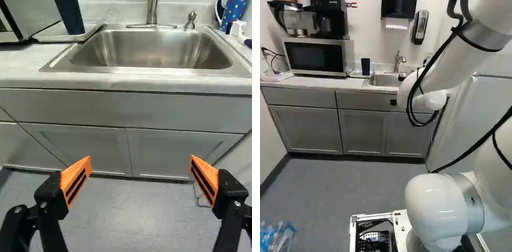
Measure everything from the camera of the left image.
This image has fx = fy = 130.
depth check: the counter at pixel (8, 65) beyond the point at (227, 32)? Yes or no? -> No.
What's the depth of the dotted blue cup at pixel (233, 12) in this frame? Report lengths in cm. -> Approx. 50.7 cm.
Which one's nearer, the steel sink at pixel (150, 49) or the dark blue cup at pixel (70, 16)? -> The dark blue cup.
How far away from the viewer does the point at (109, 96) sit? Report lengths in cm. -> Approx. 38.1 cm.
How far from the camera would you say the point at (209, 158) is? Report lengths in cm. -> Approx. 60.0 cm.
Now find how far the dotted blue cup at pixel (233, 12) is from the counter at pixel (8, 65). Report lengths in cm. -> Approx. 90.2 cm.
